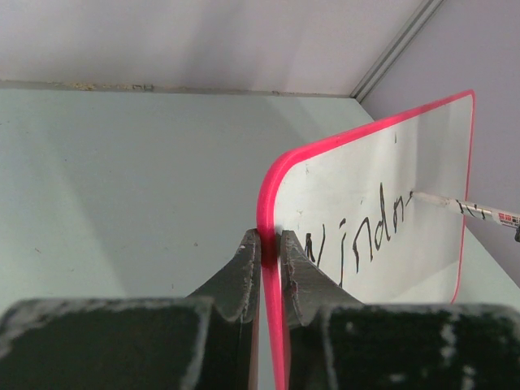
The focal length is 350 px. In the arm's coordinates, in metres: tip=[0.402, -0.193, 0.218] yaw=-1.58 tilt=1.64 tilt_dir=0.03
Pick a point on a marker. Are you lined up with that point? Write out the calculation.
Marker: pixel (506, 218)
Spot straight below the gripper: (156, 383)
Error right in the picture ≈ 0.180 m
Error up in the picture ≈ 0.072 m
Picture right, in the arm's axes = (cos(yaw), sin(yaw)) = (cos(-1.58), sin(-1.58)) = (-0.009, -1.000)
Picture up, in the arm's axes = (-sin(yaw), cos(yaw)) = (1.000, -0.009)
Move = error right · picture right + error up · picture up = 0.180 · (-0.009, -1.000) + 0.072 · (1.000, -0.009) = (0.070, -0.181) m
Goal = tip + move = (0.402, -0.193) + (0.070, -0.181) = (0.472, -0.374) m
Length of the move = √(0.070² + (-0.181)²) = 0.194 m
Lined up (within 0.02 m)? 0.194 ≥ 0.02, so no
